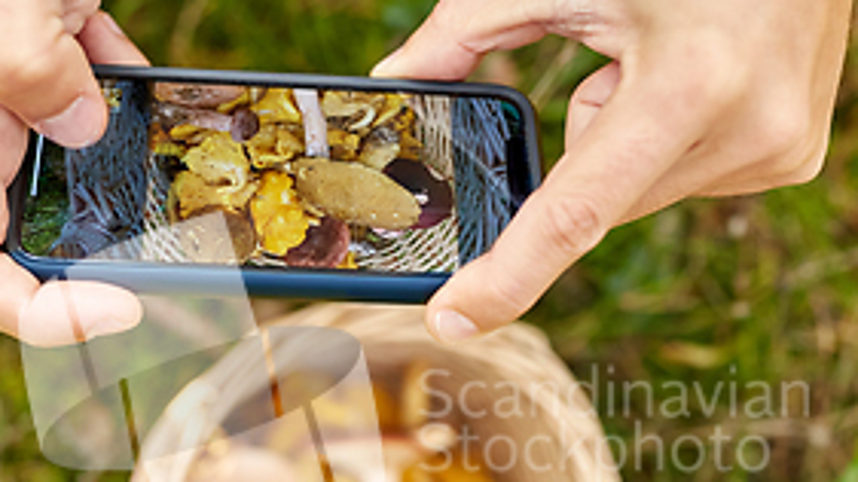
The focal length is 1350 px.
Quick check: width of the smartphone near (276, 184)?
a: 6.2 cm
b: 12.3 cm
a
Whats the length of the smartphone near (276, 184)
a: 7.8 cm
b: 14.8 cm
b
